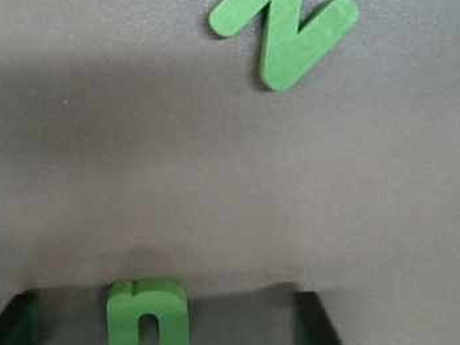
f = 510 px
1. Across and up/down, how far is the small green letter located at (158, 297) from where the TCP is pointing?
Left by 0.001 m, up by 0.013 m
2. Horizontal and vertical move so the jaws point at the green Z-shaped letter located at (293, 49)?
Right by 0.035 m, up by 0.081 m
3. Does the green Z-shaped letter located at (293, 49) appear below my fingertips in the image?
No
